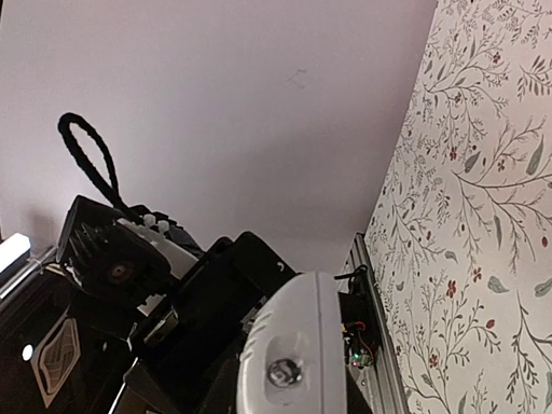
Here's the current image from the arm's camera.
**Question:** the camera and the surface at 249,216 less than 380 mm apart? Write 1 for yes and 0 for no.
**Answer:** 0

**Question:** How far back from the lens is the surface at 165,169?
**Answer:** about 745 mm

**Question:** Out of the surface at 314,322 and the surface at 110,315, which is closer in?
**Answer:** the surface at 314,322

**Question:** Can you tell how far the surface at 358,411 is from the camera?
**Answer:** about 68 mm

**Question:** Between the surface at 166,276 and the surface at 408,56, which is nearer the lens?
**Answer:** the surface at 166,276

**Question:** Can you estimate how far the surface at 408,56 is from the surface at 314,322?
**Answer:** about 676 mm

